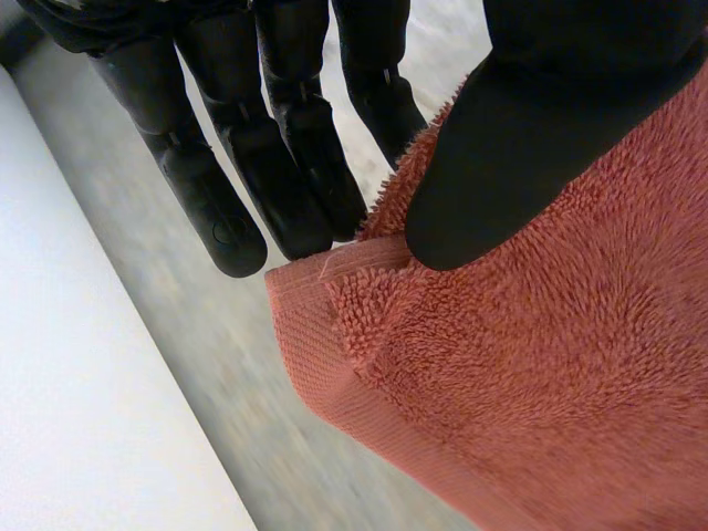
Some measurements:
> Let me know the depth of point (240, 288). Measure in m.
Point (240, 288) sits about 0.653 metres away.
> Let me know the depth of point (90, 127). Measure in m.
Point (90, 127) sits about 0.906 metres away.
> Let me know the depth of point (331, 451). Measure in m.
Point (331, 451) sits about 0.532 metres away.
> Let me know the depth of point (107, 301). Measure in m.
Point (107, 301) sits about 0.652 metres away.
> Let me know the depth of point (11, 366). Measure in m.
Point (11, 366) sits about 0.432 metres away.
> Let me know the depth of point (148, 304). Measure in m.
Point (148, 304) sits about 0.696 metres away.
